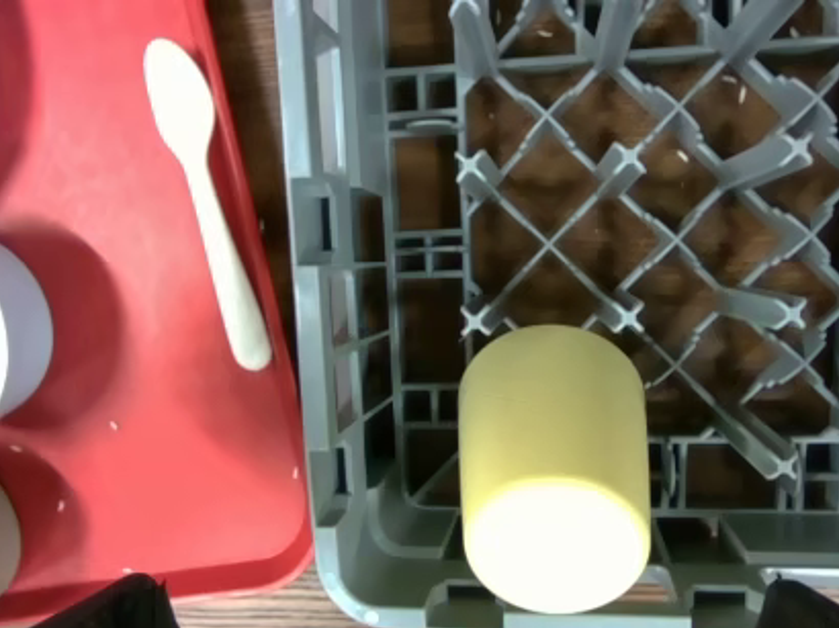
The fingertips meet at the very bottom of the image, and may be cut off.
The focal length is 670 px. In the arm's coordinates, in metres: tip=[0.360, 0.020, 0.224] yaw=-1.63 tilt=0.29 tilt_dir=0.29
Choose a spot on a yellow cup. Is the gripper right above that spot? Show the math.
Yellow cup: pixel (553, 469)
Spot straight below the gripper: (499, 421)
Offset right in the image ≈ 0.017 m
Offset up in the image ≈ -0.011 m
Image right, in the arm's axes = (cos(yaw), sin(yaw)) = (cos(-1.63), sin(-1.63)) = (-0.059, -0.998)
Image up, in the arm's axes = (-sin(yaw), cos(yaw)) = (0.998, -0.059)
Move = offset right × image right + offset up × image up = 0.017 × (-0.059, -0.998) + (-0.011) × (0.998, -0.059) = (-0.012, -0.016) m
New position = tip + move = (0.360, 0.020) + (-0.012, -0.016) = (0.348, 0.004) m
Distance to move = √((-0.012)² + (-0.016)²) = 0.02000 m
Lined up (within 0.02 m)? 0.02000 ≥ 0.02, so no
